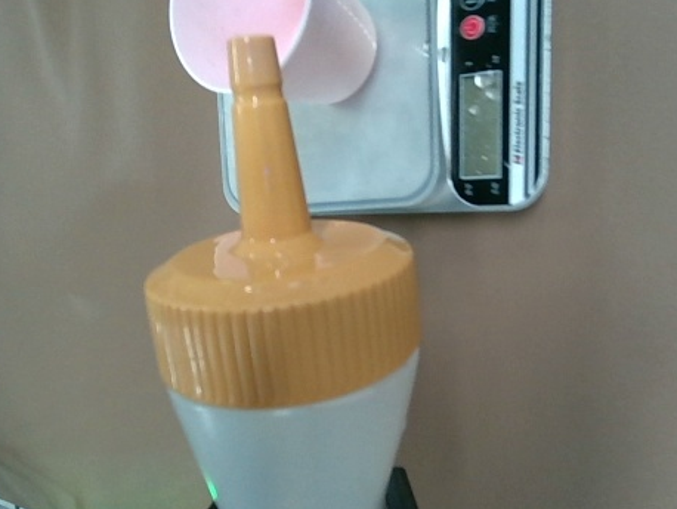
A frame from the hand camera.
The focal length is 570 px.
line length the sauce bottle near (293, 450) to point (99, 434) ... 48.6cm
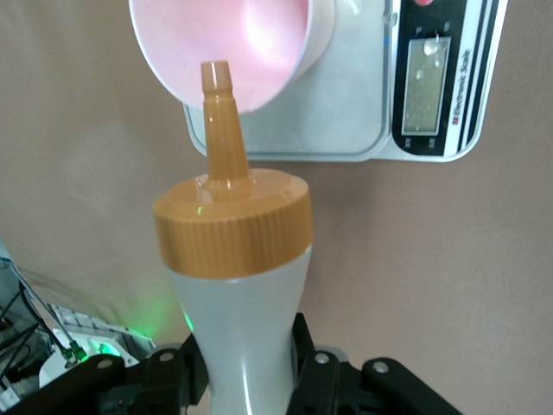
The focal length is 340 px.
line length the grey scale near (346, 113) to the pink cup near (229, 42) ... 8.2cm
